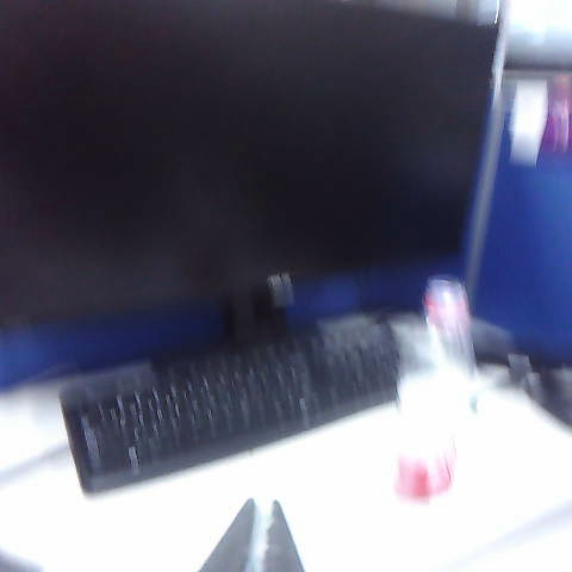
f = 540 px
Question: Starting from the middle of the photo, should the arm slide left or right to avoid the keyboard @ (174, 416)?
Answer: right

Question: Of the left or right border of the picture, which does the dark monitor sit away from?
Answer: right

